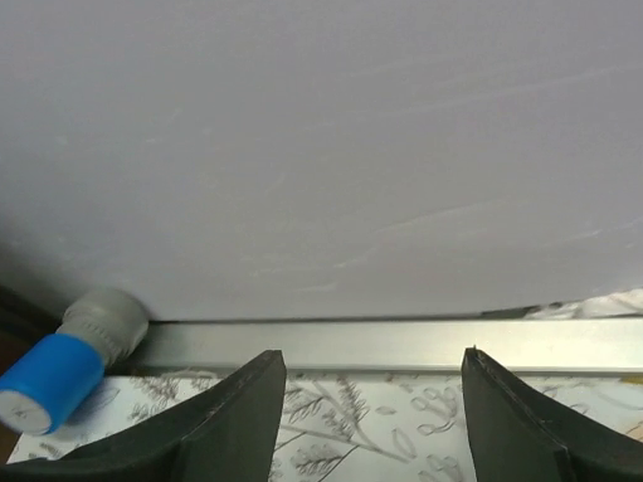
Q: need width of the short blue-grey cylinder seen at (50, 376)
A: approximately 1in
Q: Where along the depth axis is the short blue-grey cylinder seen at (50, 376), counting from the camera?
A: approximately 7in
